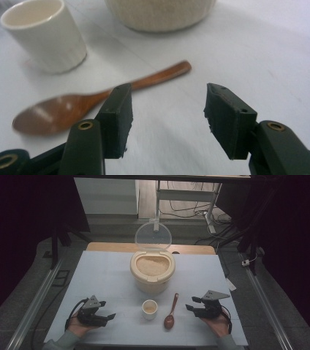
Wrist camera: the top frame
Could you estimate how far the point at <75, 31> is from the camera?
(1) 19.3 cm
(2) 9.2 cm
(1) 19.3 cm
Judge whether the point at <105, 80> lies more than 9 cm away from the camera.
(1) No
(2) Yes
(2) Yes
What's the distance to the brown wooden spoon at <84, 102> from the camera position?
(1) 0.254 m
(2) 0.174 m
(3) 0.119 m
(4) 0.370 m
(2) 0.174 m
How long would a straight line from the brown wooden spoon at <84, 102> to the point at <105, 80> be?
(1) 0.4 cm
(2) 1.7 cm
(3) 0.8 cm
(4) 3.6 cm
(4) 3.6 cm
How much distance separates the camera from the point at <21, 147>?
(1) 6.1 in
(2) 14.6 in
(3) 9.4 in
(1) 6.1 in
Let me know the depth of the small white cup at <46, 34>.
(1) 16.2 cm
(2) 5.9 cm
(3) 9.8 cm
(1) 16.2 cm
